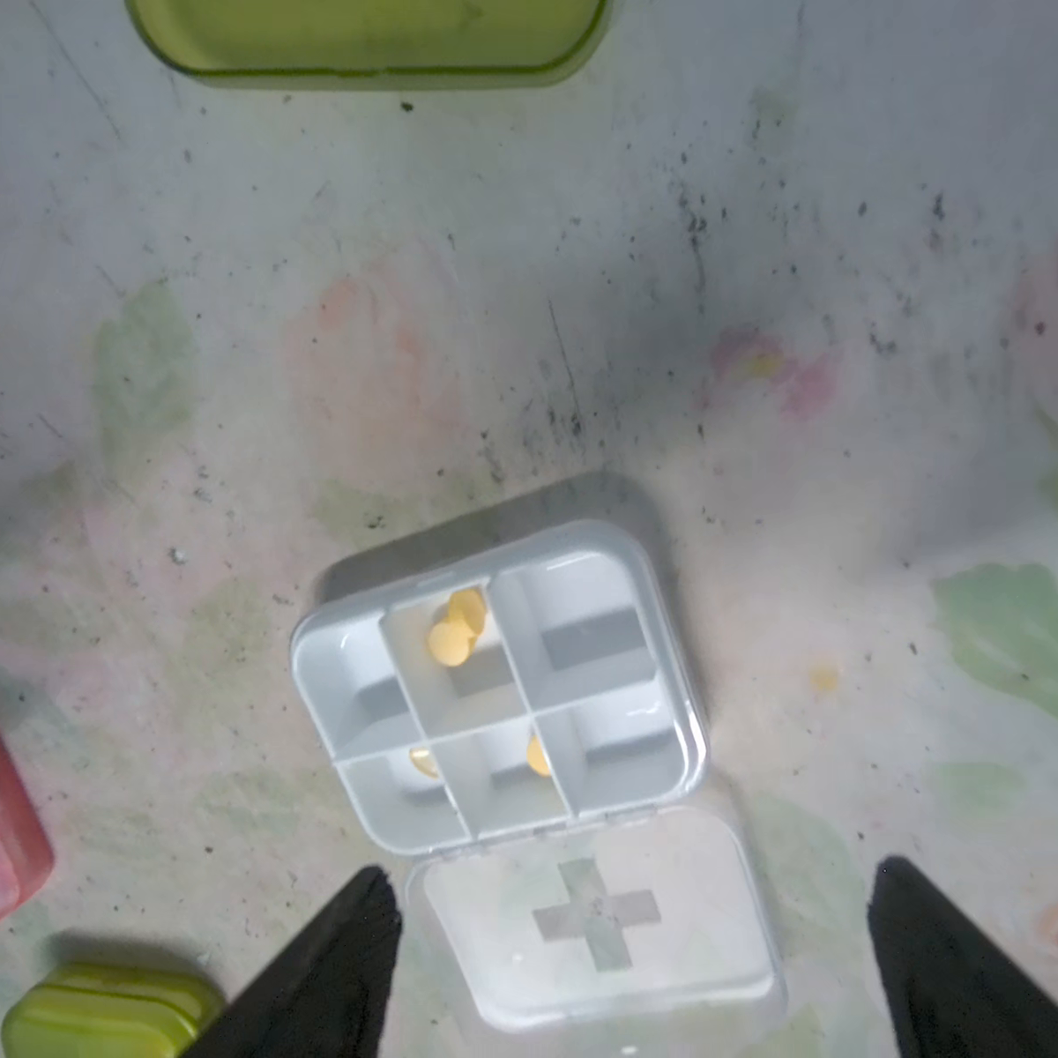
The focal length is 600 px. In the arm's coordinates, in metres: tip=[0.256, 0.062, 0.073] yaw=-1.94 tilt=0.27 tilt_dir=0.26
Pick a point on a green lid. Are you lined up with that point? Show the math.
Green lid: at (349, 41)
Where the gripper would land: (658, 704)
Gap right in the picture ≈ -0.068 m
Gap up in the picture ≈ 0.137 m
Picture right, in the arm's axes = (cos(yaw), sin(yaw)) = (cos(-1.94), sin(-1.94)) = (-0.361, -0.933)
Picture up, in the arm's axes = (-sin(yaw), cos(yaw)) = (0.933, -0.361)
Move = gap right × picture right + gap up × picture up = -0.068 × (-0.361, -0.933) + 0.137 × (0.933, -0.361) = (0.152, 0.014) m
New position = tip + move = (0.256, 0.062) + (0.152, 0.014) = (0.408, 0.076) m
Distance to move = √(0.152² + 0.014²) = 0.153 m
Lined up (within 0.02 m)? 0.153 ≥ 0.02, so no
